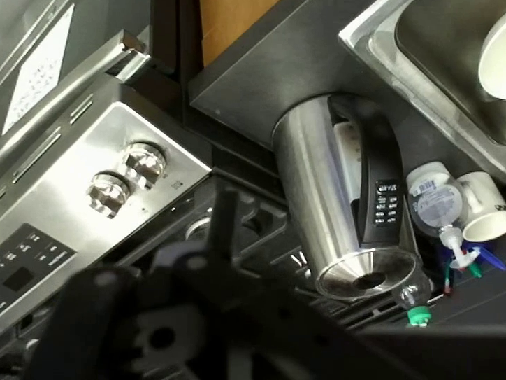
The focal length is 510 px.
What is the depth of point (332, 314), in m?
1.014
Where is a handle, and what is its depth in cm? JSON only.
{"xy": [382, 183], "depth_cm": 49.6}
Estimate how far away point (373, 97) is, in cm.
65.7
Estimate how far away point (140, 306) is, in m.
0.108
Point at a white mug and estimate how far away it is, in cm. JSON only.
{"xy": [488, 218], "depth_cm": 77.7}
